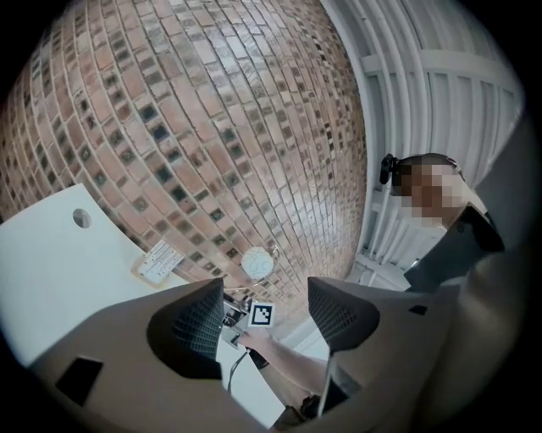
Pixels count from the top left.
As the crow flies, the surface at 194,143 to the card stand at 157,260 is 36.7 cm.
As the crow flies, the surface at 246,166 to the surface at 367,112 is 123.5 cm.
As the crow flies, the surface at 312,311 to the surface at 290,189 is 55.9 cm.
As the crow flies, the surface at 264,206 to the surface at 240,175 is 17.8 cm.
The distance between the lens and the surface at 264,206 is 56.2 cm.
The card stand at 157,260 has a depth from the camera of 28.5 cm.
